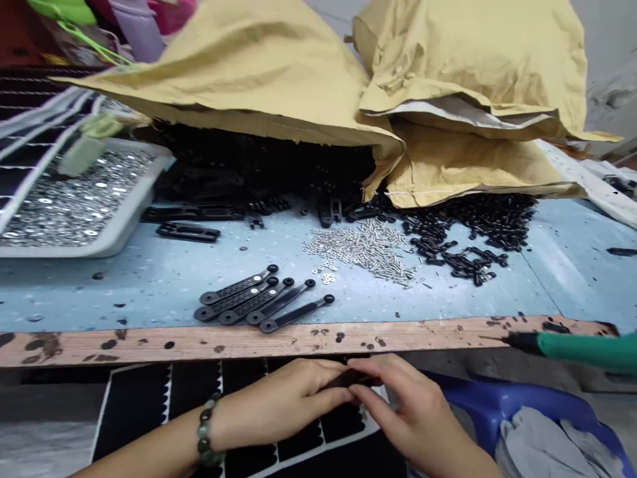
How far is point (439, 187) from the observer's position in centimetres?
42.9

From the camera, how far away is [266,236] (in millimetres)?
359

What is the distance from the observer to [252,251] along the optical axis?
1.108ft

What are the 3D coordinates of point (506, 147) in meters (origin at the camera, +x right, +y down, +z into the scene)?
(0.437, -0.284, 0.430)

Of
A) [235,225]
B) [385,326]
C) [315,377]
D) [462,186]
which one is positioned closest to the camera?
[315,377]

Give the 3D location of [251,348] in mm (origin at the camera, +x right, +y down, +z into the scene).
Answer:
(-76, 170, 258)

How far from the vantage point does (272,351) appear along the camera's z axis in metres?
0.257

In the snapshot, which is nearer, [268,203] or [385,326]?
[385,326]

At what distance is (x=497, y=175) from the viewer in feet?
1.325

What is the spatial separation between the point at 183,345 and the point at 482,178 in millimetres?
627

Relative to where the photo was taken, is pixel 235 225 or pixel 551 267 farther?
pixel 551 267

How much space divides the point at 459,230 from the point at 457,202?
0.093 m

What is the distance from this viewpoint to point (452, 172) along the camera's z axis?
16.22 inches

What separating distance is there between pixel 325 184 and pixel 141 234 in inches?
11.15

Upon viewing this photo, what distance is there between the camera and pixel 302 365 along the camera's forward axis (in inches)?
8.30

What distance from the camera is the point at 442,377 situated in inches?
23.00

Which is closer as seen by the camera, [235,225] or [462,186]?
[235,225]

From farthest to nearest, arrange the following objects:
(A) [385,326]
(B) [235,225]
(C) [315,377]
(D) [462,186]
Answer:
(D) [462,186]
(B) [235,225]
(A) [385,326]
(C) [315,377]

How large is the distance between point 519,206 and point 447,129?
13.22 inches

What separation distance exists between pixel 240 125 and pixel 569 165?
1443mm

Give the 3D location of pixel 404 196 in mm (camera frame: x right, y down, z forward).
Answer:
(180, -118, 416)

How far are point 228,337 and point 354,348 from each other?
155mm

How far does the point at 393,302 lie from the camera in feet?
1.041
